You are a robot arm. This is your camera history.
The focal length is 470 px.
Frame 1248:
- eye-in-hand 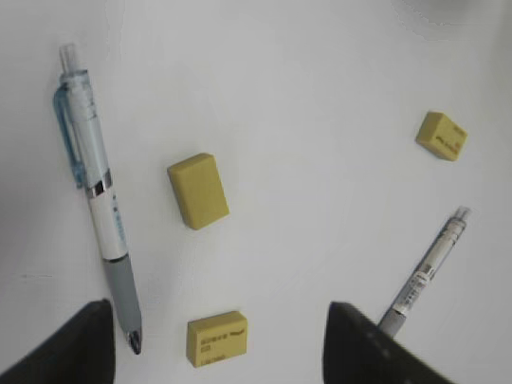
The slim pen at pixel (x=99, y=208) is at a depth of 8.1 inches.
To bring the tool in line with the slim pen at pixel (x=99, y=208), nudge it left.
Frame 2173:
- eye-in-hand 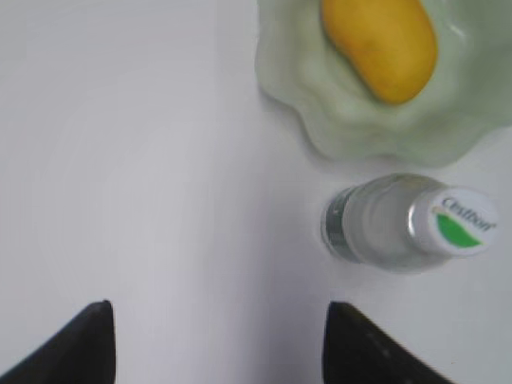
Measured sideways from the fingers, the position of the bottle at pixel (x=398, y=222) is 3.4 inches to the right.
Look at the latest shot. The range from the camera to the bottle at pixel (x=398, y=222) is 8.8 inches.
